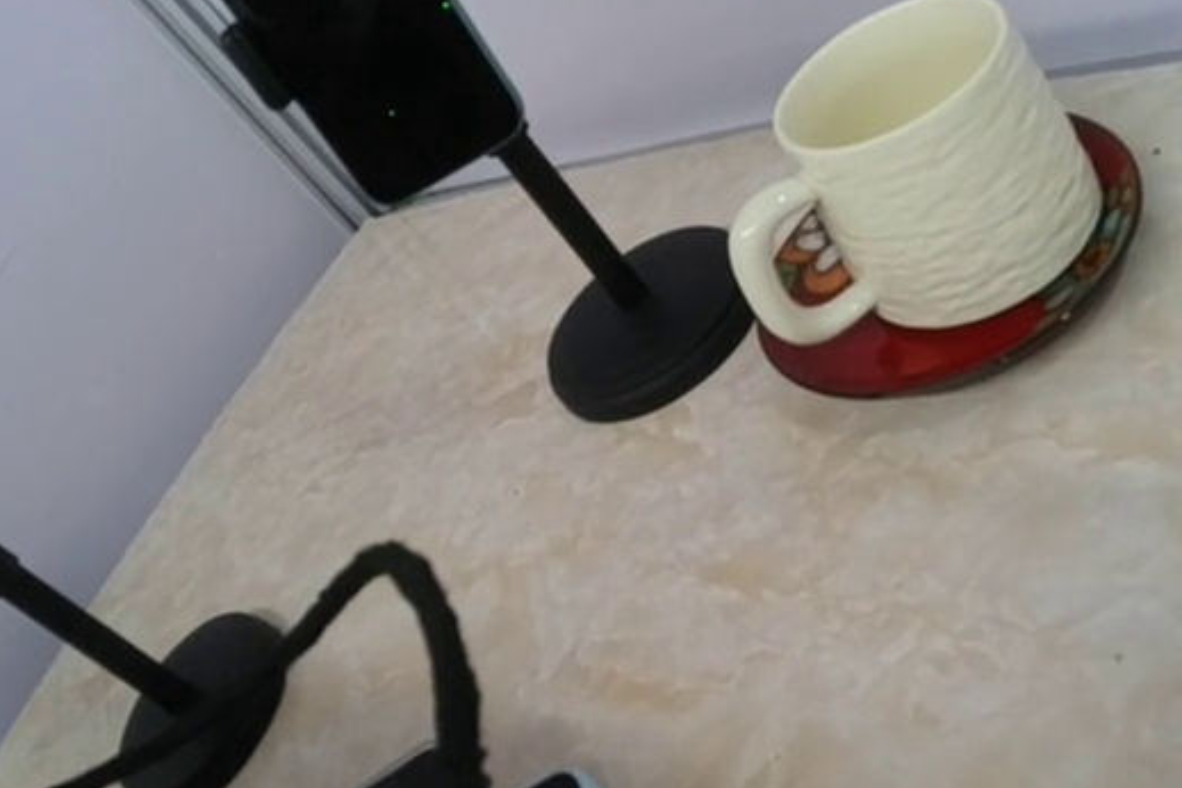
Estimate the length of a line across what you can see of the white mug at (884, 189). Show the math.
True span ≈ 12.6 cm
Edges: (733, 265), (1057, 103)
Apparent span = √((1057 − 733)² + (265 − 103)²) = 362 px
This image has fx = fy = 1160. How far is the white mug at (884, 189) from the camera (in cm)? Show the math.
Distance from the camera = focal length × true span ÷ apparent span = 1160 × 12.6 ÷ 362 = 40.4 cm
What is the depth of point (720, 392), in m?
0.484
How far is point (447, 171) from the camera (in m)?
0.423
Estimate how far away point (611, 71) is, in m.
0.661
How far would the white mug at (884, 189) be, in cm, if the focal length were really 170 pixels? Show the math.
Distance from the camera = focal length × true span ÷ apparent span = 170 × 12.6 ÷ 362 = 5.9 cm
